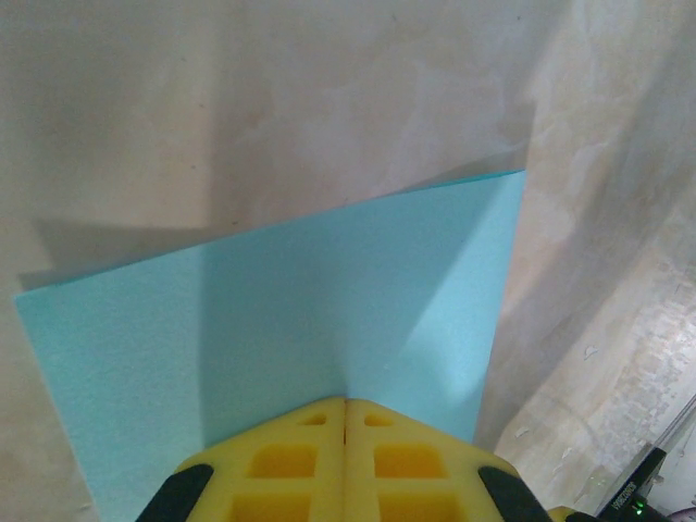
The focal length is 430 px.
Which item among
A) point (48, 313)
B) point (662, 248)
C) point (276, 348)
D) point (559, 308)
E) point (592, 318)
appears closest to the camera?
point (48, 313)

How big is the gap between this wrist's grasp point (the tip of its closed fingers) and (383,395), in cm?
1.2

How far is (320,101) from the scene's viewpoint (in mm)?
64

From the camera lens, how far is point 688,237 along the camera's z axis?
0.228 m

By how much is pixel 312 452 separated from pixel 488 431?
0.100 metres

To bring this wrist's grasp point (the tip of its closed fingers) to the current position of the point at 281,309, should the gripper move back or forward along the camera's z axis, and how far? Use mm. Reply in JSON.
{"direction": "back", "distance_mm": 20}

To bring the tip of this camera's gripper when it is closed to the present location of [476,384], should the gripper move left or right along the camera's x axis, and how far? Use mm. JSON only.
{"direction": "right", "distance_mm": 40}

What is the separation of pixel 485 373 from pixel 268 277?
89 millimetres

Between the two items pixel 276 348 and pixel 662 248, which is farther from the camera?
pixel 662 248

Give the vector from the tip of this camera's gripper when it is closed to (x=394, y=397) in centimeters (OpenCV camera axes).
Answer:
(1.2, -0.2, 1.0)

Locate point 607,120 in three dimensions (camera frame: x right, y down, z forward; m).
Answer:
(0.078, -0.042, 0.124)

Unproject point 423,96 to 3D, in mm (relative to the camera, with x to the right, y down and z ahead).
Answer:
(15, -30, 77)

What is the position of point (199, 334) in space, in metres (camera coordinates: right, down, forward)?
(-0.022, 0.011, 0.065)

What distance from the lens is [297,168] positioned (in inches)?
2.60

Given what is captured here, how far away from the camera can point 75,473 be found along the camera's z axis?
61 millimetres

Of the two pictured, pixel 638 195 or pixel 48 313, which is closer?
pixel 48 313

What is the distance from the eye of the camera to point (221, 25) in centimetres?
5.2

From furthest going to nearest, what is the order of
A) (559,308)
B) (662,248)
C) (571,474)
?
(571,474) > (662,248) > (559,308)

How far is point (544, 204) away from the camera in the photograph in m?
0.118

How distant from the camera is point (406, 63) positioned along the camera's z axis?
2.83 inches

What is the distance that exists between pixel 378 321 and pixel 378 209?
0.081 feet

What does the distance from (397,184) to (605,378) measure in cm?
20.6

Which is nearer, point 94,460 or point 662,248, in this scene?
point 94,460

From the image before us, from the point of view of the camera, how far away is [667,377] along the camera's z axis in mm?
338

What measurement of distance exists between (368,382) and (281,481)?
0.038 meters

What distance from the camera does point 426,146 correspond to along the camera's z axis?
82 mm

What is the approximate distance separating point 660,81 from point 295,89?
5.45 inches
